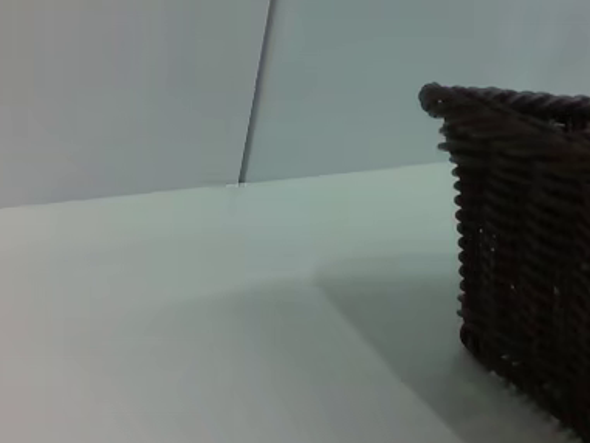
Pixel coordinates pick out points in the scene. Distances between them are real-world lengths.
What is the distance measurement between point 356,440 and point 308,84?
278mm

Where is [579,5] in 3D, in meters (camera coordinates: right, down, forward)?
(0.225, -0.171, 0.741)

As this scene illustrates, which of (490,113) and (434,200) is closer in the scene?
(490,113)

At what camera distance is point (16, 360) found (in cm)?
36.7

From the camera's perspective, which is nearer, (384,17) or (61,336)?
(61,336)

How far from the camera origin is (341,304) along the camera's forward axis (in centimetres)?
46.4

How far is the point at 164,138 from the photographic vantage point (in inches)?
20.64

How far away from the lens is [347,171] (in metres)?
0.65

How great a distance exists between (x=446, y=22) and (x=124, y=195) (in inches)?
10.24

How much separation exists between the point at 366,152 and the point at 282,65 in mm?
115

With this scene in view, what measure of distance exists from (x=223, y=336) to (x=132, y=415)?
73 mm

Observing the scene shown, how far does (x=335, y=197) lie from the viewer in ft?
1.98

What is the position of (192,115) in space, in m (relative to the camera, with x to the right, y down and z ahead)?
(-0.058, -0.060, 0.531)

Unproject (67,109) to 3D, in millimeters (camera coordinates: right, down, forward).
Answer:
(-115, -57, 474)

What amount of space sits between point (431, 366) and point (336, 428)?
0.248 ft

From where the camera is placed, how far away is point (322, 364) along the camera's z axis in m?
0.41

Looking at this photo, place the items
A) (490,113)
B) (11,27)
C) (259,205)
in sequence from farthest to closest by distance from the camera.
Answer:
(259,205) → (11,27) → (490,113)

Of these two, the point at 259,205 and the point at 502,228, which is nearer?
the point at 502,228

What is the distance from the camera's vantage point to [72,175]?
0.49m

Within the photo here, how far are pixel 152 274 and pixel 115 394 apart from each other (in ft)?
0.34

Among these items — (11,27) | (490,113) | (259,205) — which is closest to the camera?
(490,113)

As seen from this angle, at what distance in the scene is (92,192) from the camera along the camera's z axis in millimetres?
509

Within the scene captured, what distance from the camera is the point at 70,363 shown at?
0.37 m
